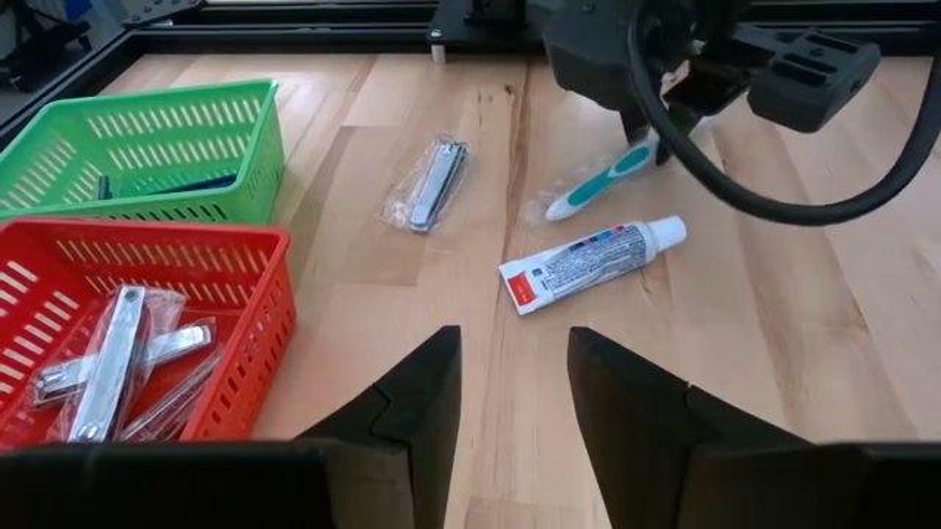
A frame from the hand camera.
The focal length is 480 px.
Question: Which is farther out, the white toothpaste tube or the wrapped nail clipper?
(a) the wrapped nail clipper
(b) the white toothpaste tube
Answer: a

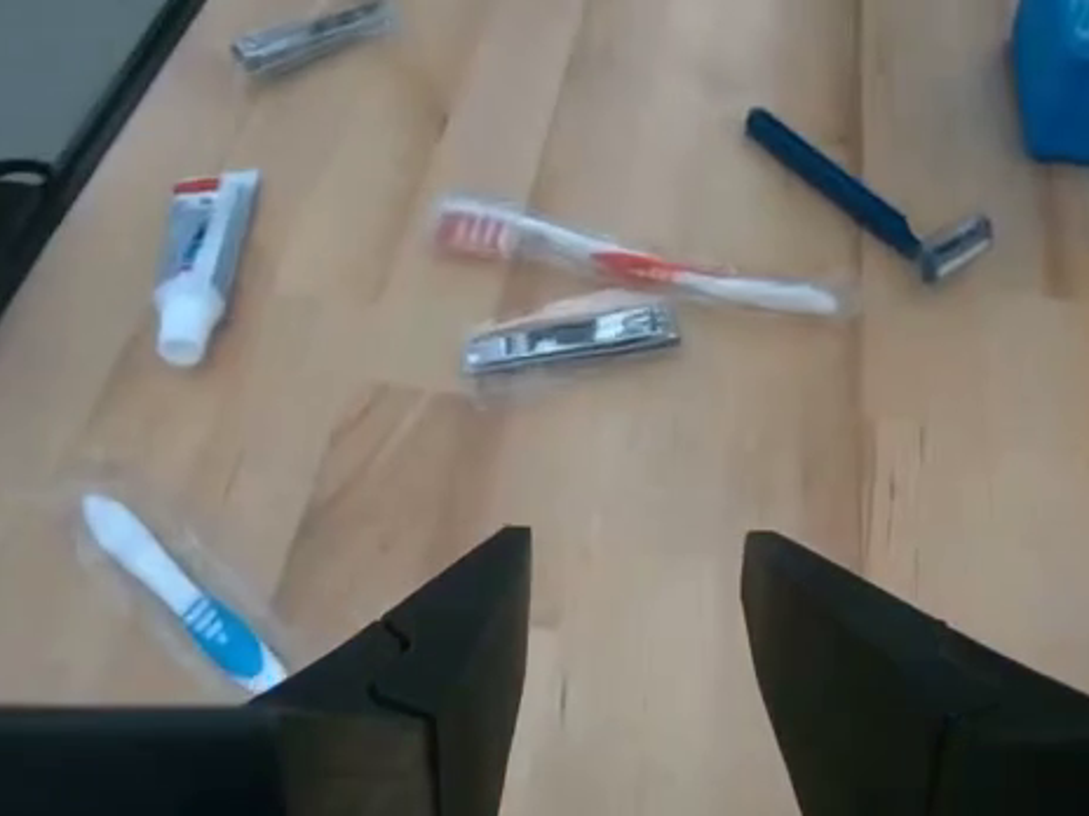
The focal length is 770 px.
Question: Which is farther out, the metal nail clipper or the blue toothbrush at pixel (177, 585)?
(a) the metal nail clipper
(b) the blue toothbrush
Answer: a

